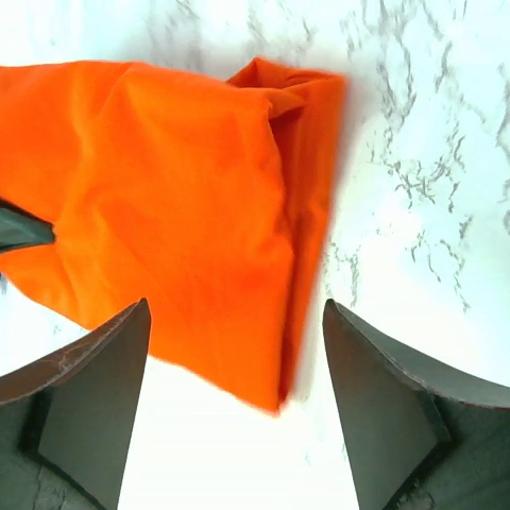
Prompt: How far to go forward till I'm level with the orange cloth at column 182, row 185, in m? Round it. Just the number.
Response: 0.09

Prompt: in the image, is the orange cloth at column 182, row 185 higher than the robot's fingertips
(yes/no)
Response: Yes.

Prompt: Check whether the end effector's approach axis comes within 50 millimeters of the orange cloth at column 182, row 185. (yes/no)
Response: Yes.

